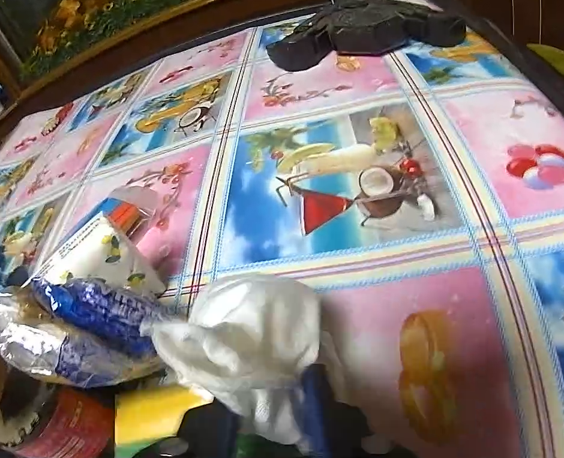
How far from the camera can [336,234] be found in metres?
0.185

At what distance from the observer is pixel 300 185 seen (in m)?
0.217

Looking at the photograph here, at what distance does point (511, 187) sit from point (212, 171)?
0.189 metres

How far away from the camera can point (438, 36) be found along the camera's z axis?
29.4cm

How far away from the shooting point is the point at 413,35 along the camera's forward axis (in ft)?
1.009

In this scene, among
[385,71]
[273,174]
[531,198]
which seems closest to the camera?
[531,198]

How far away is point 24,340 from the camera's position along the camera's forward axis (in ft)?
0.307

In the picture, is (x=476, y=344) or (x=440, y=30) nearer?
(x=476, y=344)

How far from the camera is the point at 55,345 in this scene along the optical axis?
0.095 m

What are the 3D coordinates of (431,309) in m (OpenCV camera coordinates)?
(0.062, 0.032, 0.142)

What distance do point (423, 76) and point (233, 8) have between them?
0.951 m

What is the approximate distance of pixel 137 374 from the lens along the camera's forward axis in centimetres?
12.6

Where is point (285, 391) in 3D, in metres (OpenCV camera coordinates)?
(0.001, 0.050, 0.106)

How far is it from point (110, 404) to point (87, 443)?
21 millimetres

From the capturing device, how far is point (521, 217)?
15.5 cm

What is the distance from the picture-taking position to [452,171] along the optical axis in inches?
7.45

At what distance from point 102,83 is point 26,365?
595 mm

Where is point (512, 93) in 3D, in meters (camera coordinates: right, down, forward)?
(0.170, -0.107, 0.224)

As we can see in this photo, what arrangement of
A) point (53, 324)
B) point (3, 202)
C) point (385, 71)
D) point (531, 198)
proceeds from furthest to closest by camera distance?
point (3, 202) > point (385, 71) > point (531, 198) > point (53, 324)

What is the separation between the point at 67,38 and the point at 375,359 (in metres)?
1.444

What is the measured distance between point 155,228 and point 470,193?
188 millimetres

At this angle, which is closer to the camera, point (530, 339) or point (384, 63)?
point (530, 339)
